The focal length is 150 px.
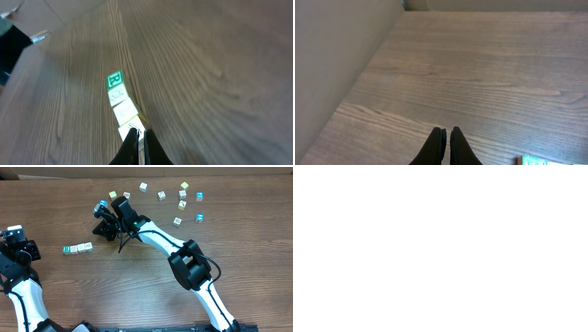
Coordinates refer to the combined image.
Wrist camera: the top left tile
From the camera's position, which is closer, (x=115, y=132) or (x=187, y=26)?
(x=115, y=132)

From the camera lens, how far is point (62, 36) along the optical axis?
511 millimetres

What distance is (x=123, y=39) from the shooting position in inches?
13.88

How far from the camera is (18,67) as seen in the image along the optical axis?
0.515 meters

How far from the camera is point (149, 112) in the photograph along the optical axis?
0.715 ft

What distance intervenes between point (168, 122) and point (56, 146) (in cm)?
19.9

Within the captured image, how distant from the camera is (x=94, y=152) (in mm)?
216

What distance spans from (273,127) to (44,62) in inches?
21.66

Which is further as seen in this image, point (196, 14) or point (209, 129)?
point (196, 14)

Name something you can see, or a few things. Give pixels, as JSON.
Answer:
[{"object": "pale end cube", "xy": [125, 130]}]

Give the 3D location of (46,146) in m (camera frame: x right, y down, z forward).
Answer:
(-0.174, 0.115, 0.260)

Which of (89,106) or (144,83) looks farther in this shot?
(89,106)

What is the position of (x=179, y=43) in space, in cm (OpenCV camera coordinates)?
(6.3, -7.0, 27.3)

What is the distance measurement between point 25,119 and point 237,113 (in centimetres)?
40.8

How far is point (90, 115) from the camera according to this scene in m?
0.260

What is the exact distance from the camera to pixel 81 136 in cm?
24.2

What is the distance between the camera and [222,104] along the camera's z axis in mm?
185

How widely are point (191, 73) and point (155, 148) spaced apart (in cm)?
17.8
